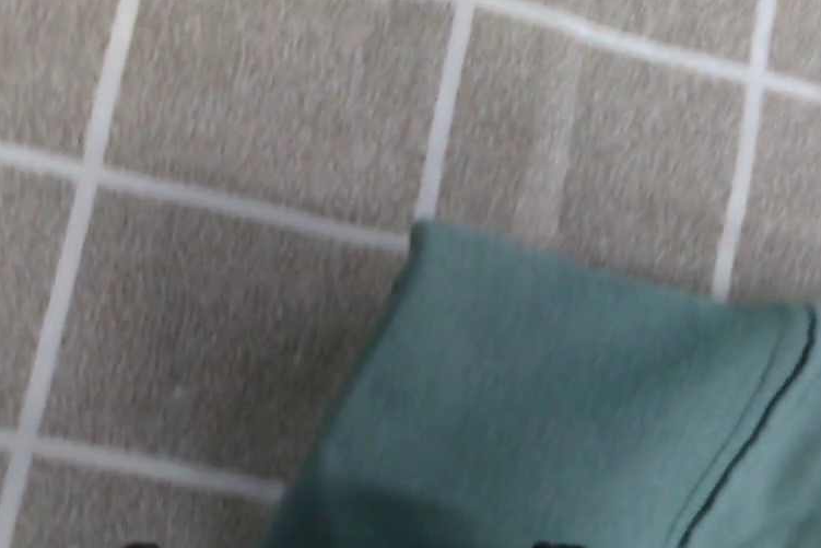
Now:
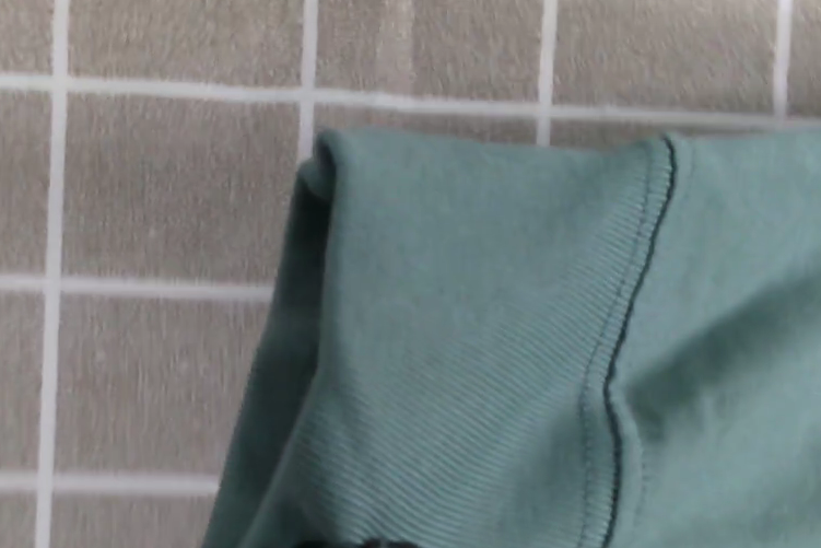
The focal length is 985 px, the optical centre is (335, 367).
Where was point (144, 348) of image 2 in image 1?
out of view
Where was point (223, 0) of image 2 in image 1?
[328, 105]
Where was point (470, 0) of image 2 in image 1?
[642, 162]
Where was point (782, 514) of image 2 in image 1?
out of view
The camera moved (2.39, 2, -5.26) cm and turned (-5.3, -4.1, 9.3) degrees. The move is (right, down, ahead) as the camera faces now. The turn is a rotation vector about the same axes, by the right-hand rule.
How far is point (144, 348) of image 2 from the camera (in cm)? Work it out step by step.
Same point in image 1: out of view, so can't triangulate
Estimated depth: about 19.2 cm
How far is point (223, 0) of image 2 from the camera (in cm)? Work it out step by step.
Same point in image 1: (328, 105)
Lens distortion: small
Without the rotation = (328, 105) rotated by (5.3, 4.1, -9.3) degrees = (348, 4)
Parallax in x = 348 - 223 = 125 px
Pixels from centre = 348 - 335 = 13 px
Depth = (focal length * move right - pixels from centre * move ahead) / parallax = (985 * 2.39 - 13 * (-5.26)) / 125 = (2354.15 - (-68.38)) / 125 = 2422.53 / 125 = 19.4 cm
